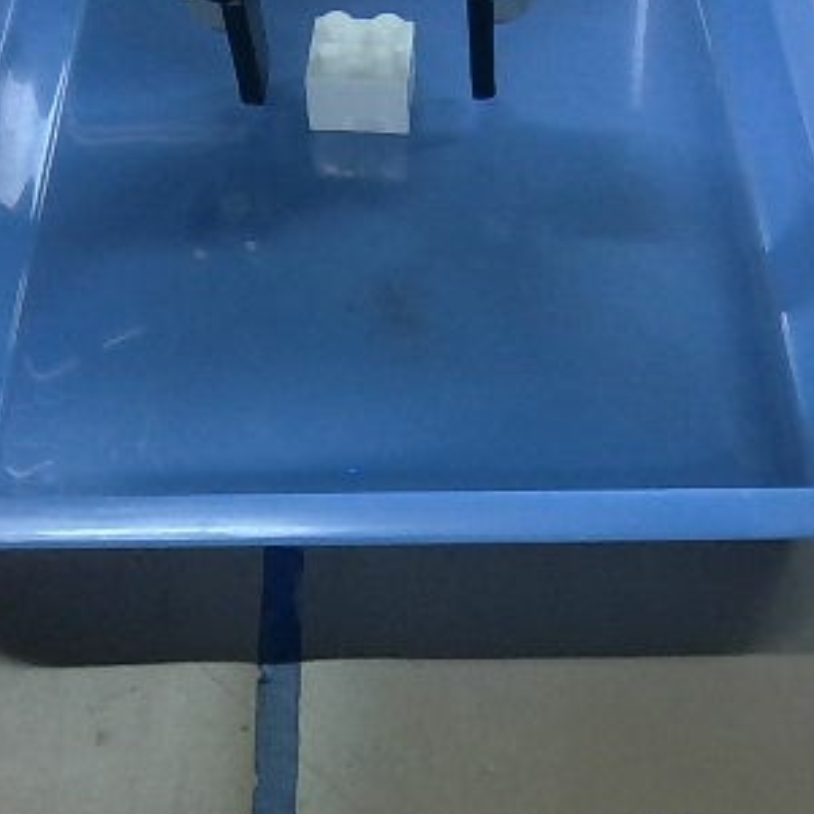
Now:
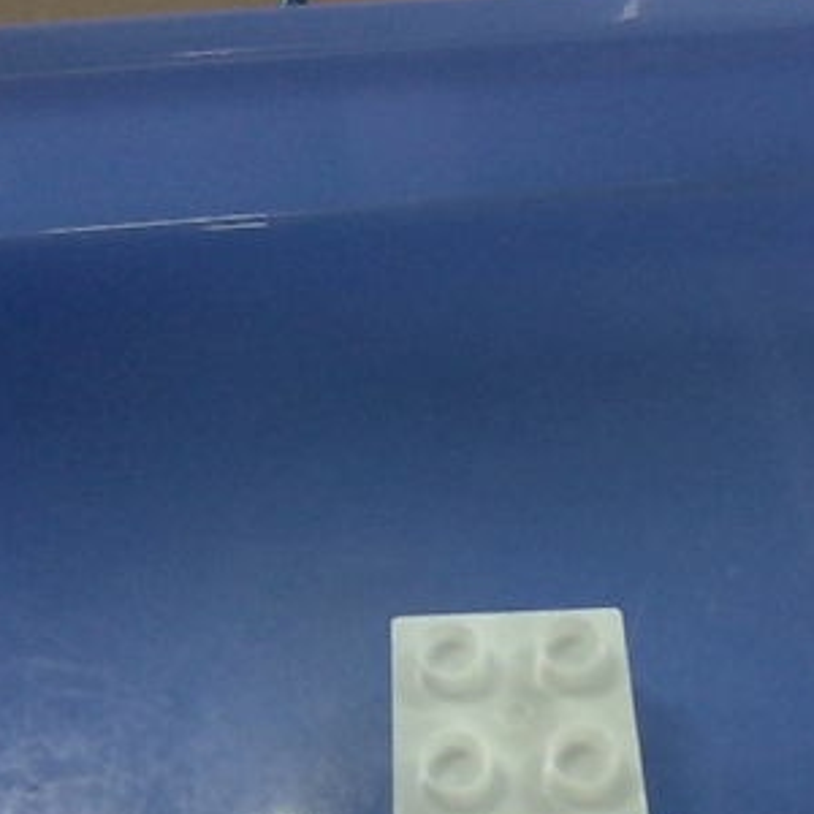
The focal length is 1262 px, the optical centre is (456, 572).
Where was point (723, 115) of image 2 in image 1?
out of view
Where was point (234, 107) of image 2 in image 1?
out of view
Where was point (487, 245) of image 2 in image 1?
out of view
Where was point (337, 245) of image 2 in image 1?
out of view
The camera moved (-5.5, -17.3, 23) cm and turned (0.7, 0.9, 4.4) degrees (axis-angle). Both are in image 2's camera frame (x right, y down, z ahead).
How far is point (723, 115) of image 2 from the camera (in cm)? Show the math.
Same point in image 1: out of view, so can't triangulate
Depth ~ 24.0 cm
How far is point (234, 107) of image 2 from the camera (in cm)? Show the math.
Same point in image 1: out of view, so can't triangulate
Depth ~ 23.0 cm
